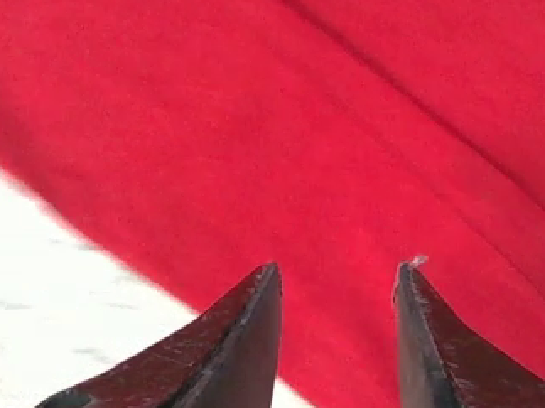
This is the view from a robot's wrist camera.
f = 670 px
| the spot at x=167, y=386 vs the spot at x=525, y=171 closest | spot at x=167, y=386 |
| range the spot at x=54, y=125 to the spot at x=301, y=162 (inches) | 3.8 |
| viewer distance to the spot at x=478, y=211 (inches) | 8.7 |
